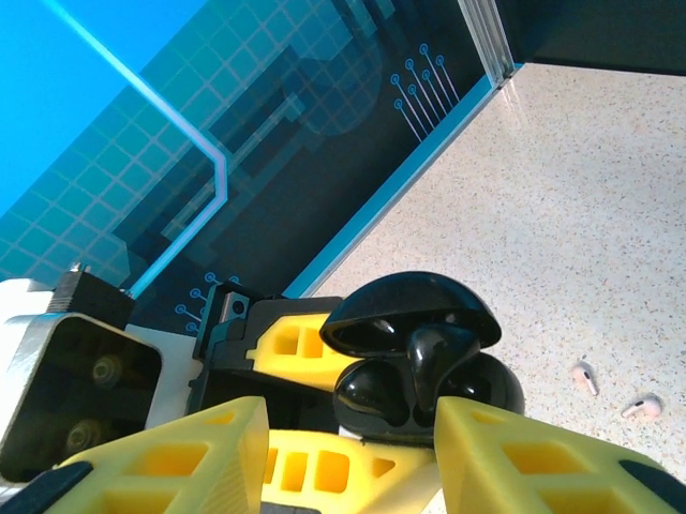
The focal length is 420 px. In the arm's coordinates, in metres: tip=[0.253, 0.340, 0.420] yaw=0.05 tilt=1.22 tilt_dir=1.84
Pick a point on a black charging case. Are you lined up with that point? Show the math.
Black charging case: at (396, 419)
Where the gripper would land if lowered straight down: (401, 446)
Error right in the image ≈ 0.000 m
Error up in the image ≈ 0.006 m
Image right, in the arm's axes = (cos(yaw), sin(yaw)) = (cos(0.05), sin(0.05)) = (0.999, 0.050)
Image up, in the arm's axes = (-sin(yaw), cos(yaw)) = (-0.050, 0.999)
Move = error right × image right + error up × image up = 0.000 × (0.999, 0.050) + 0.006 × (-0.050, 0.999) = (0.000, 0.006) m
Target = tip + move = (0.253, 0.340) + (0.000, 0.006) = (0.253, 0.346) m
Distance to move = √(0.000² + 0.006²) = 0.006 m
Lined up (within 0.02 m)? 0.006 < 0.02, so yes
